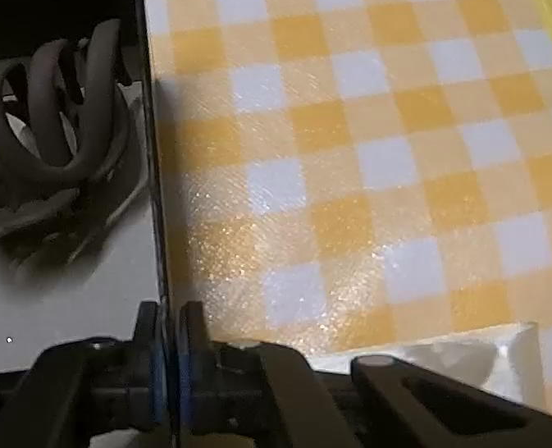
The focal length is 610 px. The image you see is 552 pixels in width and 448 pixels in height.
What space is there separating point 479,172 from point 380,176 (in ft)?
0.116

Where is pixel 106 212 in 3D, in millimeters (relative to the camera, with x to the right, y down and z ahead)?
(-57, -3, 201)

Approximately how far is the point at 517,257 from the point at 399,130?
0.202ft

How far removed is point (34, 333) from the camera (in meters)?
0.188

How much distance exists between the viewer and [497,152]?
21.0 cm

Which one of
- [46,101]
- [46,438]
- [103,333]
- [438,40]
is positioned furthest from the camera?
[438,40]

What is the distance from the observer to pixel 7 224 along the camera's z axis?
0.164 m

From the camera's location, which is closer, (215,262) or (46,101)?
(46,101)

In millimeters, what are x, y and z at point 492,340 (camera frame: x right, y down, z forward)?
(70, 38, 186)

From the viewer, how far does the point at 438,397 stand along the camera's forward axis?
0.083 meters

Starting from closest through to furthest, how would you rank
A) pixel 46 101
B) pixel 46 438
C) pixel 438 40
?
1. pixel 46 438
2. pixel 46 101
3. pixel 438 40

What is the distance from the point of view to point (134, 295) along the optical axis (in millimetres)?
195

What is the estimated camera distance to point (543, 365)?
186mm

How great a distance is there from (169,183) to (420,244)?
0.087m

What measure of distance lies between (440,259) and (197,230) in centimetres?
8.1

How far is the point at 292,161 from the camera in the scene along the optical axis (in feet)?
0.696

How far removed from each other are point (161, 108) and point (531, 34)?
6.04 inches

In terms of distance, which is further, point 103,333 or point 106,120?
point 103,333

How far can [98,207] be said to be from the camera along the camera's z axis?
20.1 cm

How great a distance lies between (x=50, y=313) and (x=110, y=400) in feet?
0.355

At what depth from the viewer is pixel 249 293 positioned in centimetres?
19.6

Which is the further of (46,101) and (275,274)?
(275,274)

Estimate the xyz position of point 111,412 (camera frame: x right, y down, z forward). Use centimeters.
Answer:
(-2.5, 3.1, 9.3)
